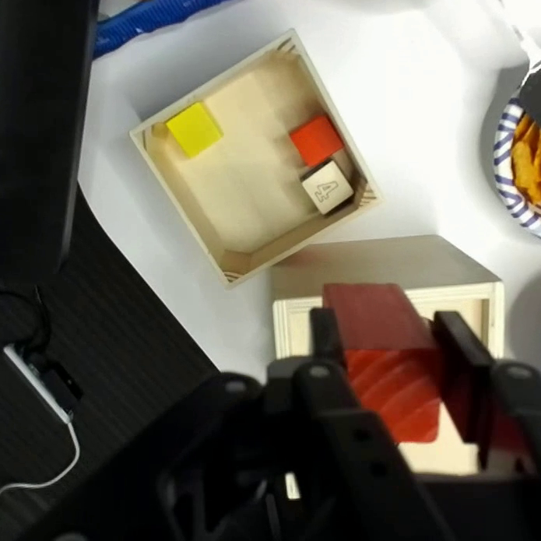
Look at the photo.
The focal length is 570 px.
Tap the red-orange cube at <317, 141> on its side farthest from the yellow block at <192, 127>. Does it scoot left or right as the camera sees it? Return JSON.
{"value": "left"}
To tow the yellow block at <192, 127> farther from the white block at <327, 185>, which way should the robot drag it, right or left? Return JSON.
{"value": "left"}
